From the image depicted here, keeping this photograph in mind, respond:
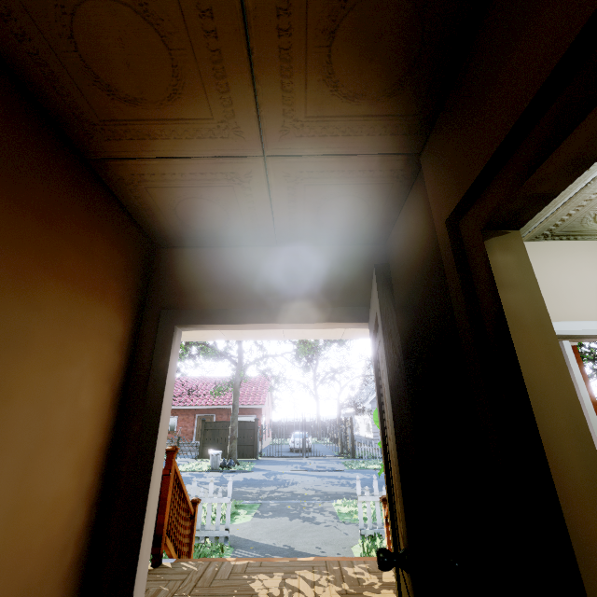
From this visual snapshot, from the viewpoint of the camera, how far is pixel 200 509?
637cm

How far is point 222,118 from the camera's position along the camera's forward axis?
1.45 meters

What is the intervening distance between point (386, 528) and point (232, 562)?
2.26 metres

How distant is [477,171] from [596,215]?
1.82m

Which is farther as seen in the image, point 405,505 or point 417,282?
point 417,282

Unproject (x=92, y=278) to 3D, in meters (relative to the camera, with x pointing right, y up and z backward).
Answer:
(-1.18, 0.12, -1.72)

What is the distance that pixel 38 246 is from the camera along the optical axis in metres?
1.36

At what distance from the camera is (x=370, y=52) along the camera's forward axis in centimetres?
120

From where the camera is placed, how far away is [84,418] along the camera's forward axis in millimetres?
1635

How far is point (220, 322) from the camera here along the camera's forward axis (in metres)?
2.22

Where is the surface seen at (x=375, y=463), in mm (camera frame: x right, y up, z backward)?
(4592, -9825, -17812)

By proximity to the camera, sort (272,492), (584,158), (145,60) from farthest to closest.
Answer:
(272,492) → (145,60) → (584,158)

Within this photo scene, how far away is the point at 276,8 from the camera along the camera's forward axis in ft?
3.51

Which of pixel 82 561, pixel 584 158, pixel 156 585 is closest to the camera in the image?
pixel 584 158

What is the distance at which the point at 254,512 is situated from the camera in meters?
8.57

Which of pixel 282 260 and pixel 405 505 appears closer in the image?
pixel 405 505

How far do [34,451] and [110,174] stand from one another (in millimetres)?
1484

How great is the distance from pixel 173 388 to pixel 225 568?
2466mm

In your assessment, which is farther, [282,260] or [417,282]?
[282,260]

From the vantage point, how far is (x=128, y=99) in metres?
1.36

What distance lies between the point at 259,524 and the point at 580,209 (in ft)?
28.5

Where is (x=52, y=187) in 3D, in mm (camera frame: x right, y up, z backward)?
(-1190, 540, -1445)

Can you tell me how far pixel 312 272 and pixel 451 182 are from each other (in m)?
1.25
